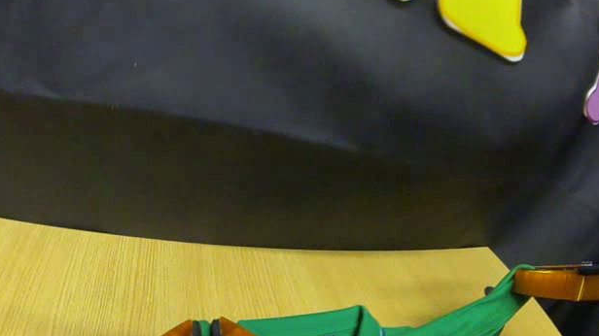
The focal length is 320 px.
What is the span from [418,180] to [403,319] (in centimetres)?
19.6

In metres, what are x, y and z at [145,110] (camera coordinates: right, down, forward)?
(-0.112, -0.050, 0.206)

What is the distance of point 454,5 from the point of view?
241 millimetres

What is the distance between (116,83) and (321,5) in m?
0.166

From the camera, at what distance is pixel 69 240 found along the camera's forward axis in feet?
0.840

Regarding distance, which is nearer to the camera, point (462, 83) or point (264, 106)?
point (264, 106)

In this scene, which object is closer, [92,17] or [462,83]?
[92,17]

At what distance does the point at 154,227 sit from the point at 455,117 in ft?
1.145

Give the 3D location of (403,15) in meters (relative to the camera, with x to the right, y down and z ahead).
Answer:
(0.098, -0.147, 0.231)

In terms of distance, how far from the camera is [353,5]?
0.214 m

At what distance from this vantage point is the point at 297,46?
21.9cm

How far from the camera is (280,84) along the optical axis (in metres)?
0.232

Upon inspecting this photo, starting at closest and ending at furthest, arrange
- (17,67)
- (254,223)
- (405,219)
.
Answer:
(17,67) < (254,223) < (405,219)

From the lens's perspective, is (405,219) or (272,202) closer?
(272,202)

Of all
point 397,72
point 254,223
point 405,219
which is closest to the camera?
point 397,72

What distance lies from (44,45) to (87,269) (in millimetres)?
242

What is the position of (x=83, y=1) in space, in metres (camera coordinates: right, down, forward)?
(-0.137, -0.135, 0.146)

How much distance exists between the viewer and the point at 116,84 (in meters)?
0.187

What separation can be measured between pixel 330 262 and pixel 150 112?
0.304 metres

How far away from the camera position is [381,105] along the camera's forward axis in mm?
273

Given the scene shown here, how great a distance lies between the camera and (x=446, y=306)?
0.383 m

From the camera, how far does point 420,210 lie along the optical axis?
393 mm

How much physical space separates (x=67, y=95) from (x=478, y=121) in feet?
1.382
